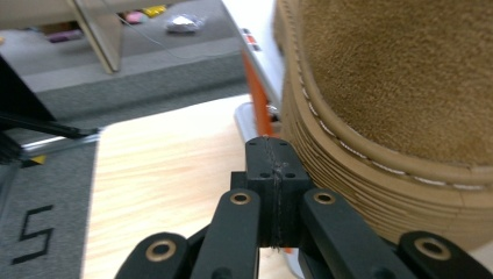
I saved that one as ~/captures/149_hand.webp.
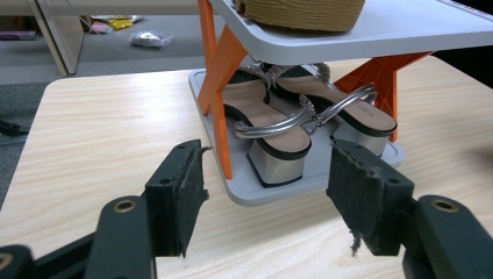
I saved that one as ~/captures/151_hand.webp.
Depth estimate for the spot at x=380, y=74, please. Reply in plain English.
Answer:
Estimated at 1.1 ft.
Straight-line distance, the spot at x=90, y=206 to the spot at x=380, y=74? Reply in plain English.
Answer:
Approximately 1.3 ft.
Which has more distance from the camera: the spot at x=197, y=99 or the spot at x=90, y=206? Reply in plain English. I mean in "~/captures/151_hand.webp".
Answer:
My answer is the spot at x=197, y=99.
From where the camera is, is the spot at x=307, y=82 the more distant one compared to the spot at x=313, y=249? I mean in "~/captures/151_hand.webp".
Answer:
Yes.
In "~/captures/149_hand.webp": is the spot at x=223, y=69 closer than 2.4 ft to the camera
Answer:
No.
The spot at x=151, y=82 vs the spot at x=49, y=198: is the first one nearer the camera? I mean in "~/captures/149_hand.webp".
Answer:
No.
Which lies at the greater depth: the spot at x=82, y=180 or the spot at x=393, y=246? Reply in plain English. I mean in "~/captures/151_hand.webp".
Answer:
That would be the spot at x=82, y=180.
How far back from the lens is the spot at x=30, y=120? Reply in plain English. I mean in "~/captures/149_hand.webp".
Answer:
Roughly 3.6 ft from the viewpoint.
